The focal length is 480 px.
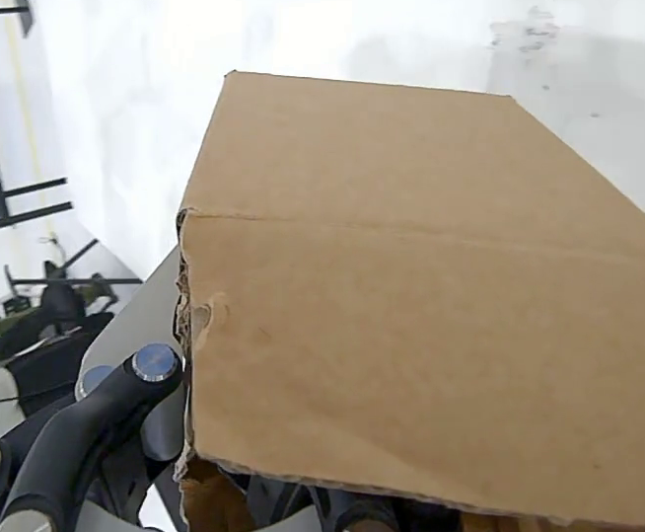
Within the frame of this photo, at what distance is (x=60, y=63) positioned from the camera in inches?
20.91

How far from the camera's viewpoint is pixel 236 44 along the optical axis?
11.54 inches

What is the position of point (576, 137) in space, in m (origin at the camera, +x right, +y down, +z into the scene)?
(0.087, -0.044, 0.184)

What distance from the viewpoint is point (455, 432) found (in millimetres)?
67

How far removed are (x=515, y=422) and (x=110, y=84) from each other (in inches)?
19.30

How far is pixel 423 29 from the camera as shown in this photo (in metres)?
0.21

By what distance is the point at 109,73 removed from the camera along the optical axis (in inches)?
17.29

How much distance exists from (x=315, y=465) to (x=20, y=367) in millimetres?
1008

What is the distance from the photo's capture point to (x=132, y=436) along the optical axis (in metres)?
0.08

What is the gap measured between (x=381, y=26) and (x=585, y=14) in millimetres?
84

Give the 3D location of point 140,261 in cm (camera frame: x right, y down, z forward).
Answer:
(-21.8, 0.1, 52.7)

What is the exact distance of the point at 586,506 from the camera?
0.216ft

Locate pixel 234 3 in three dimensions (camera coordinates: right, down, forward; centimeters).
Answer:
(-5.6, -16.2, 28.2)

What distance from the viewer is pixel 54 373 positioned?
2.839 feet

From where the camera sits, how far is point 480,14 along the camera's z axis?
190mm
